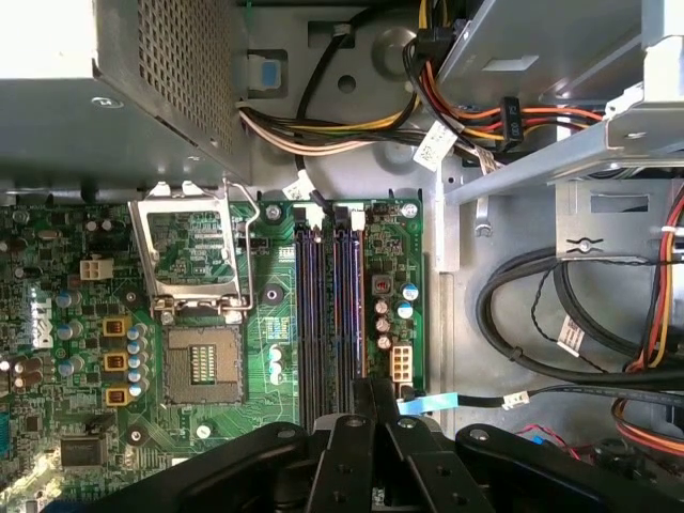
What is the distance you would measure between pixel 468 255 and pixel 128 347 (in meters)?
0.189

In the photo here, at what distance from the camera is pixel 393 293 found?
0.736 ft

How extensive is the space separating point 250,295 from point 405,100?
13.5cm

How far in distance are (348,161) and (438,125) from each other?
5.6 centimetres

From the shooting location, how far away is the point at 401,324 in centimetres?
22.6

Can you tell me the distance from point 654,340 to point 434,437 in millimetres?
140

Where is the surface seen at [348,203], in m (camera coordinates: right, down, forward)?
(0.003, -0.031, 0.224)

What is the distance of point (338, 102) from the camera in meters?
0.231

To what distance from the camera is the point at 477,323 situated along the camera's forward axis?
9.54 inches

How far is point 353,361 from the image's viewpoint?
220mm

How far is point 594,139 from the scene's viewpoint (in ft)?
0.314

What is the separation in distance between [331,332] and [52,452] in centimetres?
16.3

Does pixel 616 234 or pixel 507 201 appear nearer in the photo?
pixel 616 234

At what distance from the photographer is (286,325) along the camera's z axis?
22.5 centimetres

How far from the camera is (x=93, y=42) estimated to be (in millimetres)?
80

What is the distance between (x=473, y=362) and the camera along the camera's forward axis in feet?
0.799

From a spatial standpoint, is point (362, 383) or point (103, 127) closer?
point (103, 127)

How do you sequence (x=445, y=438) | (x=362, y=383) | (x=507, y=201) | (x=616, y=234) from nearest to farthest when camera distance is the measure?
(x=445, y=438)
(x=362, y=383)
(x=616, y=234)
(x=507, y=201)

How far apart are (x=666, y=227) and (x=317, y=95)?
0.587 feet

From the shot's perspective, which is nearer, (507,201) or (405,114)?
(405,114)

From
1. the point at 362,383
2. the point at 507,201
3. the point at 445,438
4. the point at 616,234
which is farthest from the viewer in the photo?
the point at 507,201

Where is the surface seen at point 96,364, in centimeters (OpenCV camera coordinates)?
(-13.1, 5.5, 22.3)

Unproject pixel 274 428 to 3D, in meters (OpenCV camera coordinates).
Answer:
(-0.018, 0.043, 0.109)
